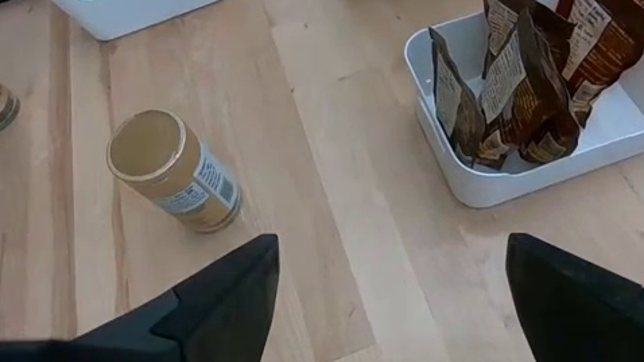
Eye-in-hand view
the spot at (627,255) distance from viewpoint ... 12.3 inches
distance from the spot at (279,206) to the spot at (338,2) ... 9.8 inches
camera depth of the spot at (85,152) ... 18.1 inches
